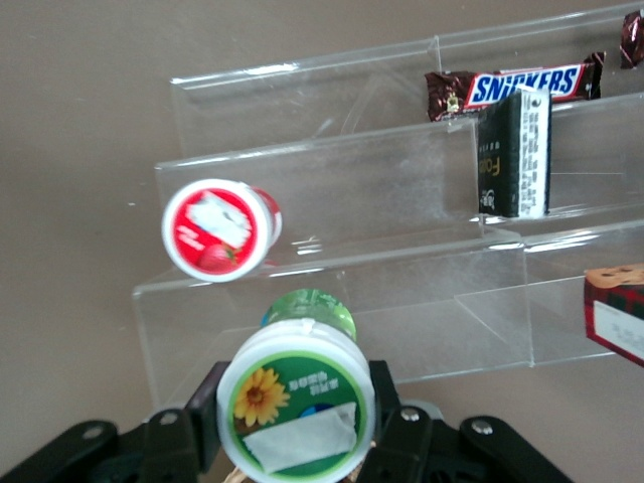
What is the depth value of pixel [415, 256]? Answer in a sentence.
Pixel [415, 256] is at a depth of 228 mm.
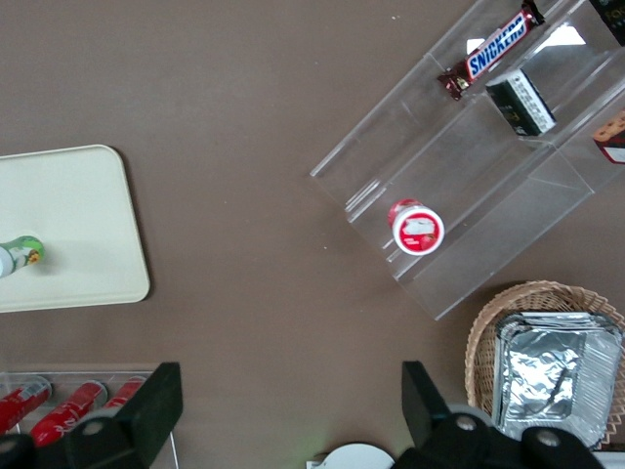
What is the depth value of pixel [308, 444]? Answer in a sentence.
Pixel [308, 444] is at a depth of 697 mm.
